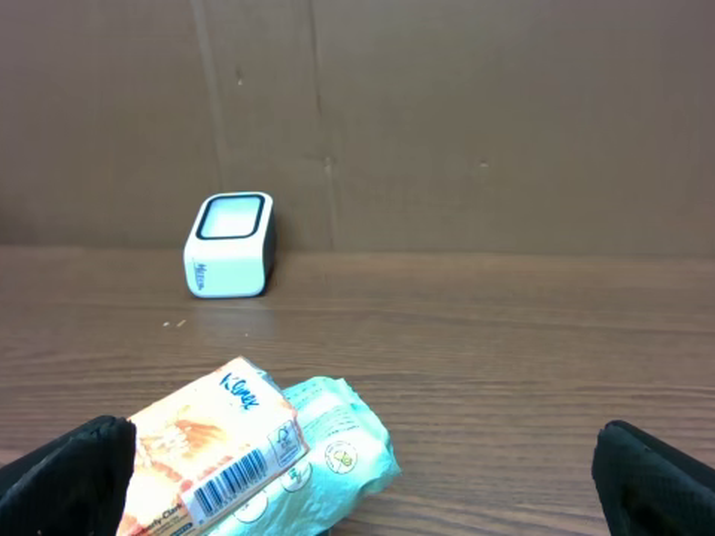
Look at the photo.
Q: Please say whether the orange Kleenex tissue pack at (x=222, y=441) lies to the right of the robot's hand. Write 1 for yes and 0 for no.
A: 0
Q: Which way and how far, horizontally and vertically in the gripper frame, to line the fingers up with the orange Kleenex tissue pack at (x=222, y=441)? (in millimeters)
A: Go 53mm left and 61mm down.
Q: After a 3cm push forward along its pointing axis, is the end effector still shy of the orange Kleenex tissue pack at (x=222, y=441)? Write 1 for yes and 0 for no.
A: 1
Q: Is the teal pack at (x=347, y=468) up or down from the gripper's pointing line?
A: It's down in the gripper's frame.
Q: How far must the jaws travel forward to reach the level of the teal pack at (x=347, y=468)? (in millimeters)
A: 66mm in the pointing direction.
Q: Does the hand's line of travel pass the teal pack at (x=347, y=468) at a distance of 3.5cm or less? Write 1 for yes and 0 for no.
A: 0
